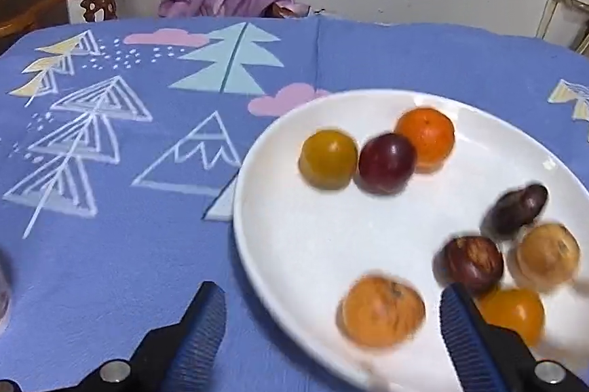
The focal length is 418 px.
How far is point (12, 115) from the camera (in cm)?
30.4
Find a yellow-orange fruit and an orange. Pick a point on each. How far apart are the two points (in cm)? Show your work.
Yellow-orange fruit: at (328, 158), depth ~ 26.8 cm
Orange: at (427, 138), depth ~ 29.3 cm
Difference in the image plane ~ 7.2 cm
Depth difference = 29.3 - 26.8 = 2.5 cm
Total distance = sqrt(difference in the image plane**2 + depth difference**2) = sqrt(7.2**2 + 2.5**2) = 7.6 cm
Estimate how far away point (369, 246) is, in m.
0.26
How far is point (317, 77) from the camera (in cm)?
39.0
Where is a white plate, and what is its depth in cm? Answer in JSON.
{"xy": [284, 256], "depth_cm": 23.5}
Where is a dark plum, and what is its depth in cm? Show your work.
Pixel: (387, 162)
Edges: (384, 195), (389, 132)
Apparent size = sqrt((389 - 384)**2 + (195 - 132)**2) = 63 px
True size ~ 4.2 cm
Distance = focal length * true size / apparent size = 418 * 4.2 / 63 = 27.9 cm
